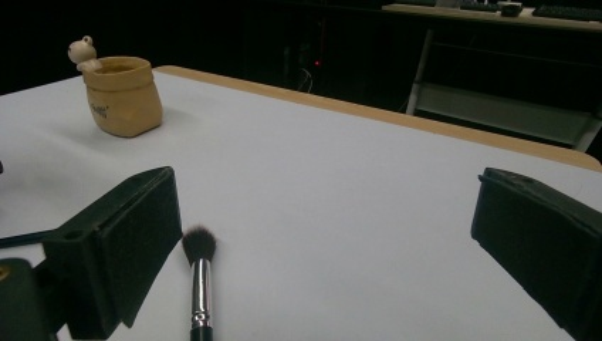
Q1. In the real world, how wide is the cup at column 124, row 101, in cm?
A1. My estimate is 7.3 cm.

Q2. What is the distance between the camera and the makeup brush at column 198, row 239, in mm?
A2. I'd estimate 211 mm.

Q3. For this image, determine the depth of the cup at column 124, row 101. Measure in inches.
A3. The depth is 13.6 in.

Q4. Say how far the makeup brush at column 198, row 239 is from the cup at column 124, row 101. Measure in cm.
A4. Straight line: 22.3 cm.

